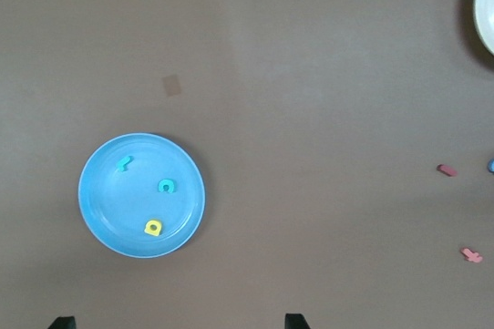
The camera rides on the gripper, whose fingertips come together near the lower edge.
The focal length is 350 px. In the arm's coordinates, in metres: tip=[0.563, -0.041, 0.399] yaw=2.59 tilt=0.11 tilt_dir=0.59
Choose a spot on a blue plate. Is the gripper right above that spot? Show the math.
Blue plate: pixel (140, 183)
Where the gripper would land: (210, 180)
Error right in the image ~ -0.111 m
Error up in the image ~ -0.003 m
Image right, in the arm's axes = (cos(yaw), sin(yaw)) = (cos(2.59), sin(2.59)) = (-0.852, 0.524)
Image up, in the arm's axes = (-sin(yaw), cos(yaw)) = (-0.524, -0.852)
Move = error right * image right + error up * image up = -0.111 * (-0.852, 0.524) + (-0.003) * (-0.524, -0.852) = (0.096, -0.056) m
New position = tip + move = (0.563, -0.041) + (0.096, -0.056) = (0.659, -0.097) m
Length of the move = sqrt(0.096**2 + (-0.056)**2) = 0.111 m
Lined up (within 0.02 m)? 0.111 >= 0.02, so no
